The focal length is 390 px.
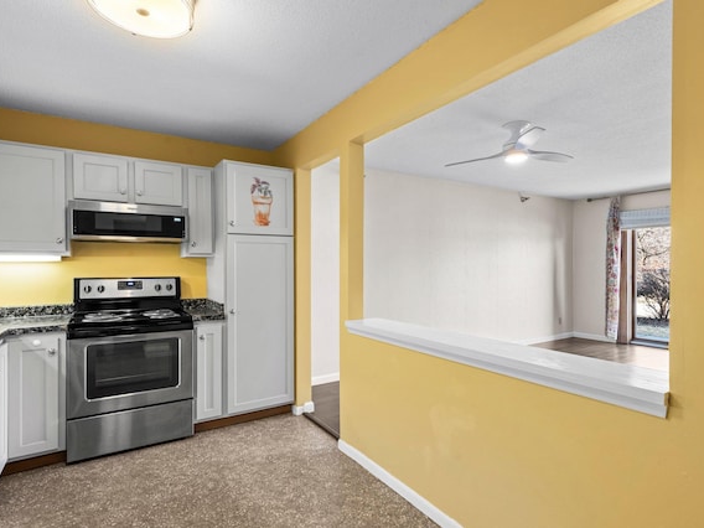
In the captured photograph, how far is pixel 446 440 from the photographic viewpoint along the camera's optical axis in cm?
196

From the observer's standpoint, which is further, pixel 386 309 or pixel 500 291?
pixel 500 291

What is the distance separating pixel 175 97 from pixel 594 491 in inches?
123

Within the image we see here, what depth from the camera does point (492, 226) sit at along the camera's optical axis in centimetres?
594

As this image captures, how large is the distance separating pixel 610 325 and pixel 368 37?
651 centimetres

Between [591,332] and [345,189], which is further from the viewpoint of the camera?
[591,332]

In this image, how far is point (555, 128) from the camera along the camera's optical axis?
331 cm

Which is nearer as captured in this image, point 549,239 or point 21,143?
point 21,143

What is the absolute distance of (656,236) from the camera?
647 cm

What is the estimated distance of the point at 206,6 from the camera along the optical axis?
1747 mm

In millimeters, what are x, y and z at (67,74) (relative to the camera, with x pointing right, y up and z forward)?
(-1743, 1157, 2326)

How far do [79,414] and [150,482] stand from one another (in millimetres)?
708

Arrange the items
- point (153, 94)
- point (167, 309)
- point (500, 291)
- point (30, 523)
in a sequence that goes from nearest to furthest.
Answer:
point (30, 523) → point (153, 94) → point (167, 309) → point (500, 291)

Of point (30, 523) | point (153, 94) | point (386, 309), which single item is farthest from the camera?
point (386, 309)

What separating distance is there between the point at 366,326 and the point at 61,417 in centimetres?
209

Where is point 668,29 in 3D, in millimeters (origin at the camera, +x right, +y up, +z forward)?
(1516, 1127, 1918)

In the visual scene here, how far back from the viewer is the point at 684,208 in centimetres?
119

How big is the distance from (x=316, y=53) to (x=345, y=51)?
0.53ft

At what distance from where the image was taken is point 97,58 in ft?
7.09

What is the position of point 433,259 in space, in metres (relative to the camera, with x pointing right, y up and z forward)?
(1.07, 0.06, 5.19)

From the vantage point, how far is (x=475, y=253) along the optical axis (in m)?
5.69

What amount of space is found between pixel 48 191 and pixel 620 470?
353cm

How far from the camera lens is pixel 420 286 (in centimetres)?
505
